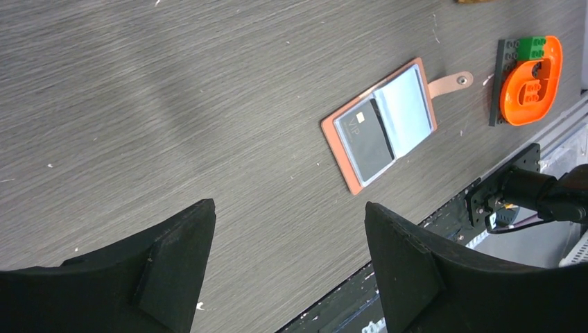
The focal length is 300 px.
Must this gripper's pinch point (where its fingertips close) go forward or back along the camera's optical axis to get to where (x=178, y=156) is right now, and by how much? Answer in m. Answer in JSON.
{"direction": "forward", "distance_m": 0.119}

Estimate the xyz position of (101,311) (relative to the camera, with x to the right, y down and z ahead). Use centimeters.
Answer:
(-4.0, 3.0, 6.1)

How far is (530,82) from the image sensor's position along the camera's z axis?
0.447 m

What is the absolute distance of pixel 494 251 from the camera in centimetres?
57.3

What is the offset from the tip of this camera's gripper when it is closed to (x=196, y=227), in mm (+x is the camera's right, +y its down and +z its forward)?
(-36, 6, -30)

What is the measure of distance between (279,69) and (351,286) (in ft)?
0.988

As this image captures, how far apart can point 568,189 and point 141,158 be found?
54.8 cm

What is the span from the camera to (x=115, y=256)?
0.249 feet

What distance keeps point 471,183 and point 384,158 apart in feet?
0.722

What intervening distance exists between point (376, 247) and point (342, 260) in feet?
0.937

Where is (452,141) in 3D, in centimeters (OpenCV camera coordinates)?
(23.5, -3.9, 44.2)

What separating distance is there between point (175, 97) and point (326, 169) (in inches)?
7.01

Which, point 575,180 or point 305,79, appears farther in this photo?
point 575,180

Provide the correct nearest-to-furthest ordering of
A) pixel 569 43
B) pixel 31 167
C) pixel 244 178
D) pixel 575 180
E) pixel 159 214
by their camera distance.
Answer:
pixel 31 167 < pixel 159 214 < pixel 244 178 < pixel 575 180 < pixel 569 43

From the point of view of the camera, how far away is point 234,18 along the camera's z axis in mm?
263

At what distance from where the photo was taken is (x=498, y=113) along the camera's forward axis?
461 mm

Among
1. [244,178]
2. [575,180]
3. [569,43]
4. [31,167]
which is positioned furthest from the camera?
[569,43]

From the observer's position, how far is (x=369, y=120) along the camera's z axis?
1.135ft

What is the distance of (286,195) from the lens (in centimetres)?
33.1

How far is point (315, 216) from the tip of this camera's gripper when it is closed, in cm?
21.2

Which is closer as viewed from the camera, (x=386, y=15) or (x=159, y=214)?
(x=159, y=214)

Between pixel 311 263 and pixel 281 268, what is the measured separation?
0.135 feet

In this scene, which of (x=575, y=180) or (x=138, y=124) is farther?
(x=575, y=180)

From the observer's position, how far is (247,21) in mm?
269

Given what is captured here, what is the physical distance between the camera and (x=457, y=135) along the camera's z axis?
44.4 cm

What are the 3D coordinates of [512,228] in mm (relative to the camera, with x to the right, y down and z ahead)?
(410, 115, 555)

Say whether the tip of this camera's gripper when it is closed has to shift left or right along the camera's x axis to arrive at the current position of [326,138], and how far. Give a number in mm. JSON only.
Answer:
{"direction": "right", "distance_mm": 39}
